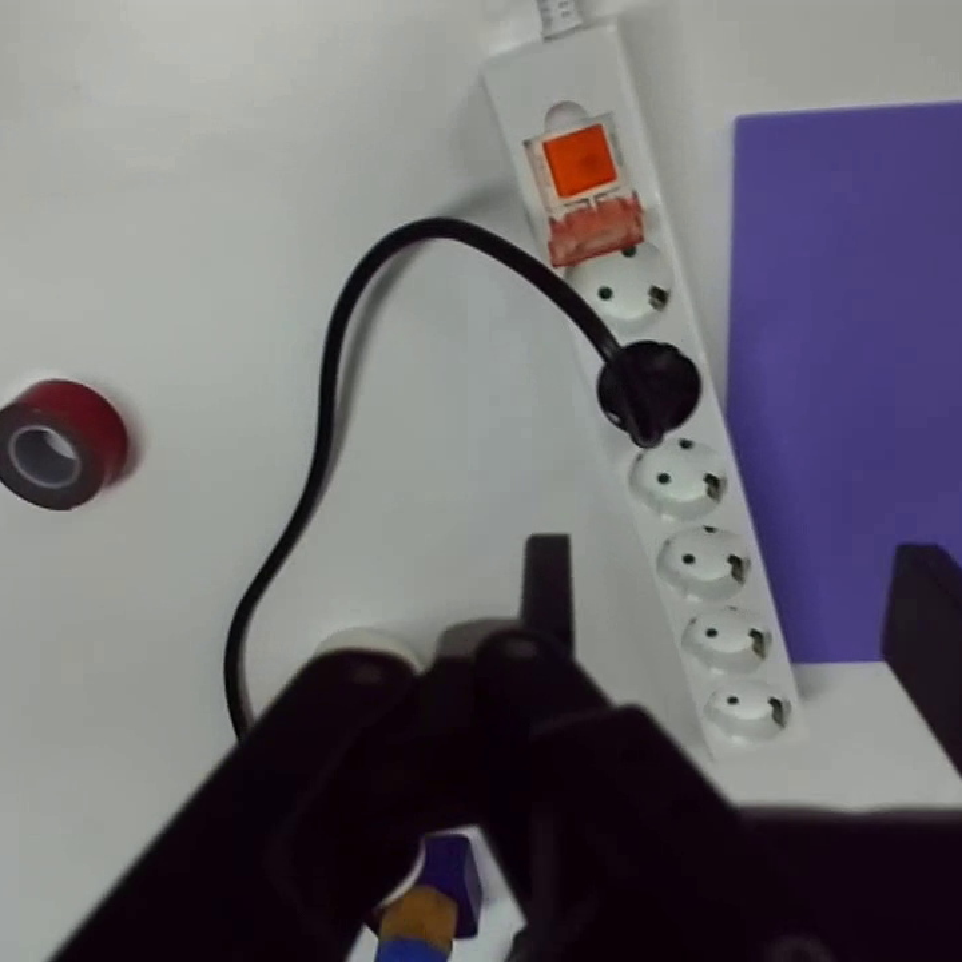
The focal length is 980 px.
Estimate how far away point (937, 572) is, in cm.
15.1
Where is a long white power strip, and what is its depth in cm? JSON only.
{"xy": [561, 91], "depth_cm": 32.6}
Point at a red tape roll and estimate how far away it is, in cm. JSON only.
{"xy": [56, 445], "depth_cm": 41.2}
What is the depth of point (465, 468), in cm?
43.8
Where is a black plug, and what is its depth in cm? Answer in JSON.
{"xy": [651, 378], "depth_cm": 36.3}
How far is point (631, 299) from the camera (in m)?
0.369
